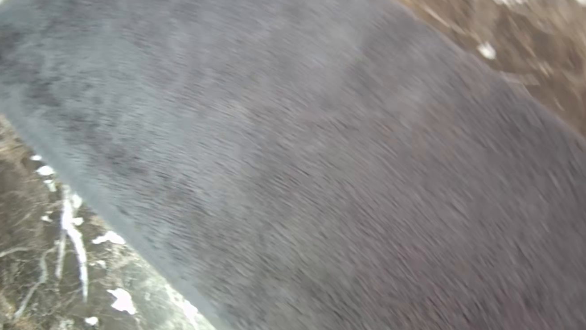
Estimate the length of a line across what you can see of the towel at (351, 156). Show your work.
True span ≈ 22.4 cm
Opposite edges: (203, 312), (457, 47)
Apparent span = sqrt((457 - 203)^2 + (312 - 47)^2) = 367 px
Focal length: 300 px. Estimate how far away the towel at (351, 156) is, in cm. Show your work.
Depth = focal length * true span / apparent span = 300 * 22.4 / 367 = 18.3 cm
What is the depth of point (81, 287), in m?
0.192
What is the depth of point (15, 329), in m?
0.191
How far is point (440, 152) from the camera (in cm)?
18.2
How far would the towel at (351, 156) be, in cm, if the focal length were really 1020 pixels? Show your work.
Depth = focal length * true span / apparent span = 1020 * 22.4 / 367 = 62.3 cm
